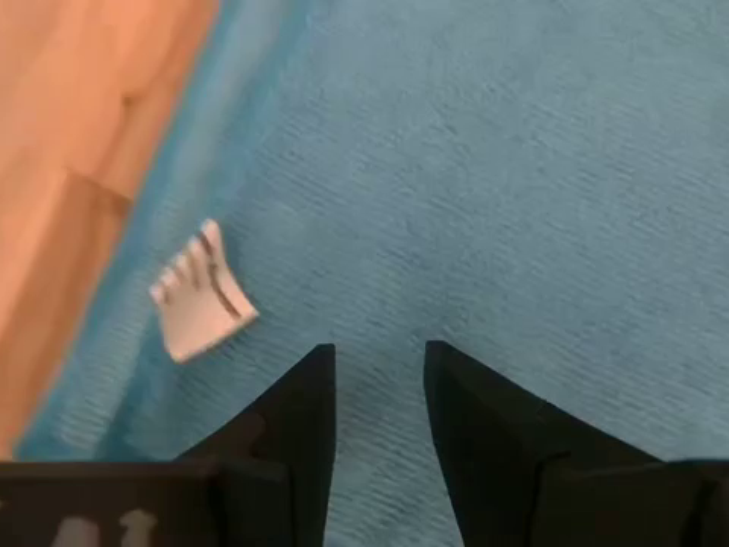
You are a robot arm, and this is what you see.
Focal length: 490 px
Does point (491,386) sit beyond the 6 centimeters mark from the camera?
Yep
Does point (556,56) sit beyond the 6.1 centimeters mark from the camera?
Yep
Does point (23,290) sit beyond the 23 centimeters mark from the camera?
Nope
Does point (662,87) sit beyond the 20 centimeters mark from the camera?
Nope
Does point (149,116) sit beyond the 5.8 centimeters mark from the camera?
Yep
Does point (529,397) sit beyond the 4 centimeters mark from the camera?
Yep
